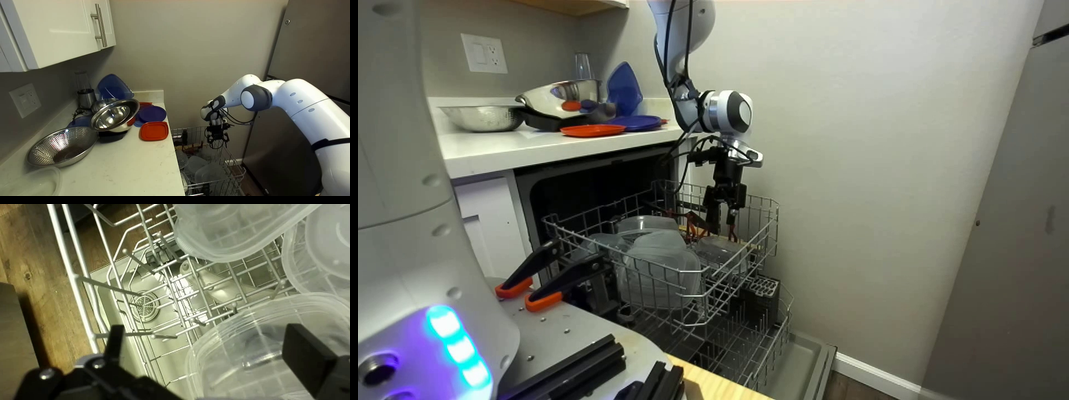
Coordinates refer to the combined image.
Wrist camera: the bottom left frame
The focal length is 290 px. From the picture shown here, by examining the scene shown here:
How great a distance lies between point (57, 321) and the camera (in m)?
1.01

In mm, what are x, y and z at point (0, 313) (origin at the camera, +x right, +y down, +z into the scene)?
(-527, 35, 846)

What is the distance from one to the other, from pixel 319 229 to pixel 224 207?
0.07 metres

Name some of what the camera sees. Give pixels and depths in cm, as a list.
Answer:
- lunch box [245,375]: 29.8 cm

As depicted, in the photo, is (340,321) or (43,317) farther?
(43,317)

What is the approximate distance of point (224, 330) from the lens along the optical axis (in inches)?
11.72

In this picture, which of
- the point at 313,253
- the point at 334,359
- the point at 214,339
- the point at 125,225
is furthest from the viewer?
the point at 125,225

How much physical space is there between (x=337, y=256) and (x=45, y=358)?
3.283 feet

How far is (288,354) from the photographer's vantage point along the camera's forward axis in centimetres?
16.2

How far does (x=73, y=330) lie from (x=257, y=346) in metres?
0.83

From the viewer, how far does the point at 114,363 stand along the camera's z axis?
11.8 cm

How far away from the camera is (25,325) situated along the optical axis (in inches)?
40.35

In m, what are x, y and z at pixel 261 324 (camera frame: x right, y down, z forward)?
(0.083, 0.022, 0.290)

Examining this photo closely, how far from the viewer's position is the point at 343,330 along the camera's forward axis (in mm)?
260

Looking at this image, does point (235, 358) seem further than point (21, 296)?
No

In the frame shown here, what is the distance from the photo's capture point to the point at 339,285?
0.27 m

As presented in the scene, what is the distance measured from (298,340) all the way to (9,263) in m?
1.15

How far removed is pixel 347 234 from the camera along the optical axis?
22.8cm
